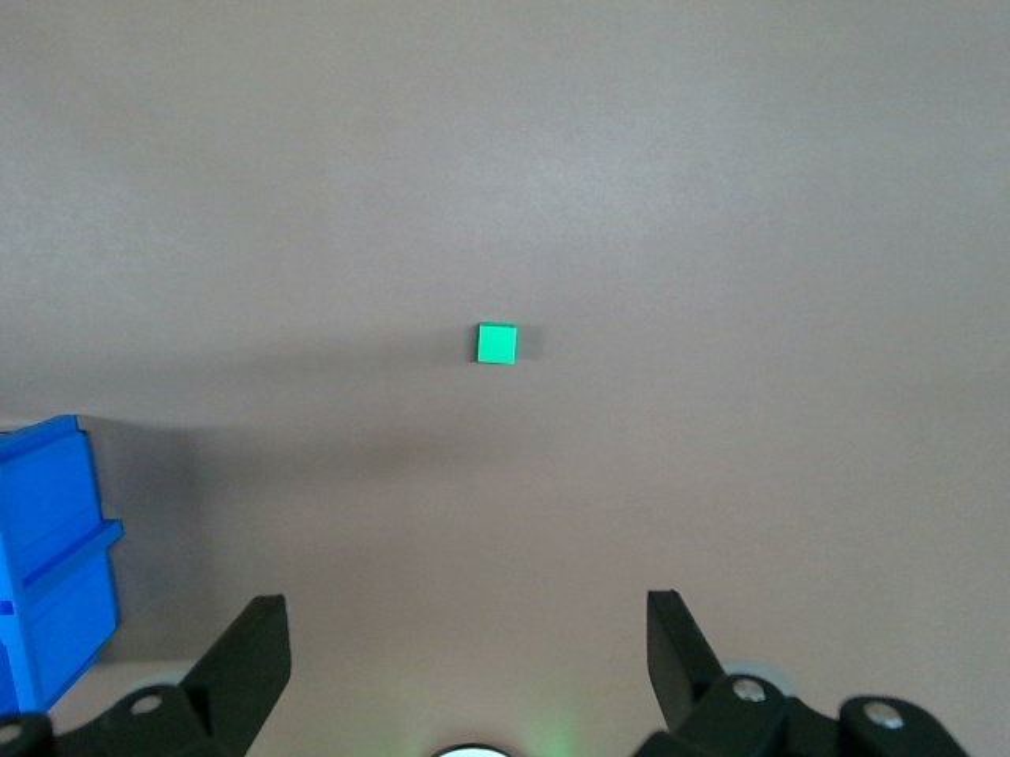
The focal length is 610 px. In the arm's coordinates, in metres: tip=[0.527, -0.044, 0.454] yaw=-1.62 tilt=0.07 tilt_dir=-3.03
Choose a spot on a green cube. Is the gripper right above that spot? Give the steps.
Green cube: at (496, 338)
Going straight down, the gripper lands at: (487, 359)
Offset right in the picture ≈ 0.009 m
Offset up in the picture ≈ 0.020 m
Picture right, in the arm's axes = (cos(yaw), sin(yaw)) = (cos(-1.62), sin(-1.62)) = (-0.049, -0.999)
Picture up, in the arm's axes = (-sin(yaw), cos(yaw)) = (0.999, -0.049)
Move = offset right * picture right + offset up * picture up = 0.009 * (-0.049, -0.999) + 0.020 * (0.999, -0.049) = (0.020, -0.010) m
Target = tip + move = (0.527, -0.044) + (0.020, -0.010) = (0.547, -0.054) m
Length of the move = sqrt(0.020^2 + (-0.010)^2) = 0.022 m
Lined up (within 0.02 m)? 0.022 >= 0.02, so no
